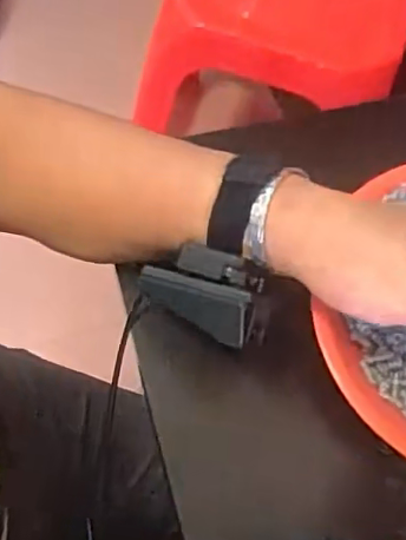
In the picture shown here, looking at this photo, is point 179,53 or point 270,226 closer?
point 270,226

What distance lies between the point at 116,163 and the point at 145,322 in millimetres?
94

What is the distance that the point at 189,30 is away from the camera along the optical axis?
875 mm

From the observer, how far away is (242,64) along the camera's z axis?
0.90m

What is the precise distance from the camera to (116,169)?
35.7 cm

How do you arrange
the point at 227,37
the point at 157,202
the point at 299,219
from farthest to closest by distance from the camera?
the point at 227,37, the point at 157,202, the point at 299,219

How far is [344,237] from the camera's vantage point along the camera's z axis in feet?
1.00

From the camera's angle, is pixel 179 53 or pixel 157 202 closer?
pixel 157 202

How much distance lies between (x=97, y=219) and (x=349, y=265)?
0.483 ft

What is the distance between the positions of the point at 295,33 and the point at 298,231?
23.83 inches

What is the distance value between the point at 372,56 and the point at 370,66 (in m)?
0.01

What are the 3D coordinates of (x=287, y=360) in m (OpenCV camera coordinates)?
(0.048, 0.052, 0.385)

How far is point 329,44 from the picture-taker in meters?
0.84

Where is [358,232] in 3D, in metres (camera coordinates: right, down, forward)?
(0.068, -0.016, 0.303)

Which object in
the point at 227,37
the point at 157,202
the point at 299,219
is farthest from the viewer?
the point at 227,37

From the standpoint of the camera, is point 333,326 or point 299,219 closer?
point 299,219

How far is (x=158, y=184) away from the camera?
0.35 metres

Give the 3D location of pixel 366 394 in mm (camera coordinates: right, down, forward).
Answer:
(87, 68, 365)

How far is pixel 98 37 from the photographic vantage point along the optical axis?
1632 mm

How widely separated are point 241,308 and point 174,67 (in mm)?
708

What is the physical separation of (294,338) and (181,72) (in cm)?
66.0

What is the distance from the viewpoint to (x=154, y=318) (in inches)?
15.02

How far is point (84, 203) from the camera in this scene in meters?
0.37
